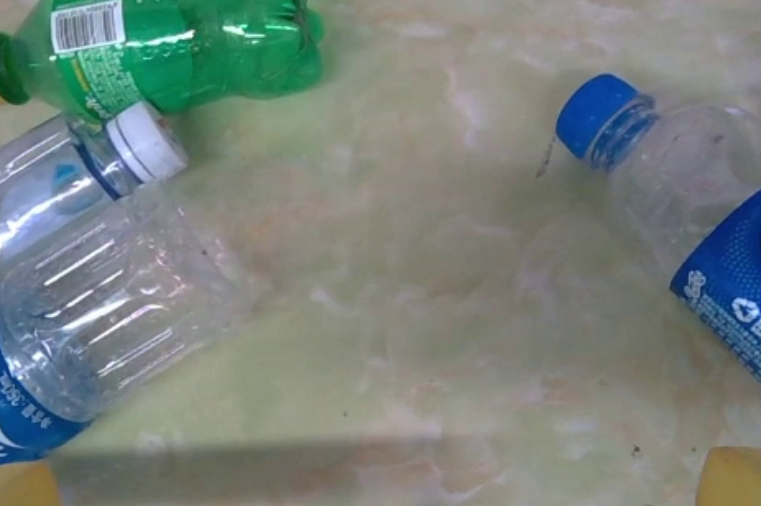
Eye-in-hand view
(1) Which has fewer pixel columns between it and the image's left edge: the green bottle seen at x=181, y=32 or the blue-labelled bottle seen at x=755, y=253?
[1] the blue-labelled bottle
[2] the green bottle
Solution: [2]
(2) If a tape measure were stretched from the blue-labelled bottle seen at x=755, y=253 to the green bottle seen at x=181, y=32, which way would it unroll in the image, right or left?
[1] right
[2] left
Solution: [2]
